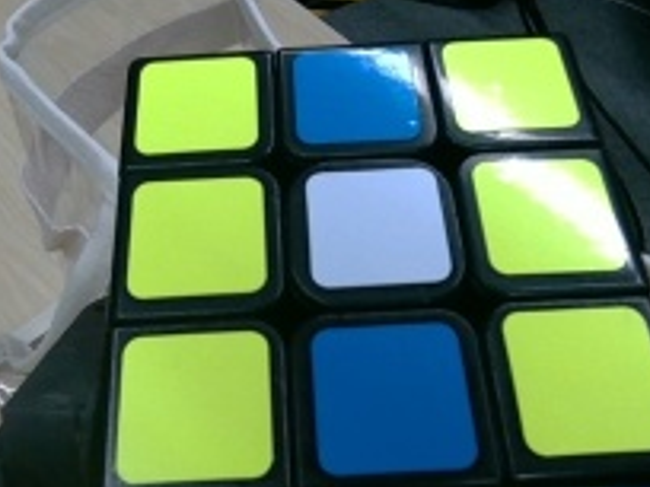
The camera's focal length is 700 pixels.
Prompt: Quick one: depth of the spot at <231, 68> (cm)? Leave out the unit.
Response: 8.9

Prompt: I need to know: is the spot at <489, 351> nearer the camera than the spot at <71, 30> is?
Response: yes

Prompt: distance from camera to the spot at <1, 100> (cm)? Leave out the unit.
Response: 45.0

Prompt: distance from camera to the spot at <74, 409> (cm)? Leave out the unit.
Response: 6.8

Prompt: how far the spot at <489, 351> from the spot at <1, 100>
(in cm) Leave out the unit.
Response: 45.6

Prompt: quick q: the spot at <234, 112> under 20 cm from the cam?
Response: yes

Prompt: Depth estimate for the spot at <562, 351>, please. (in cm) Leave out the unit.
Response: 7.0

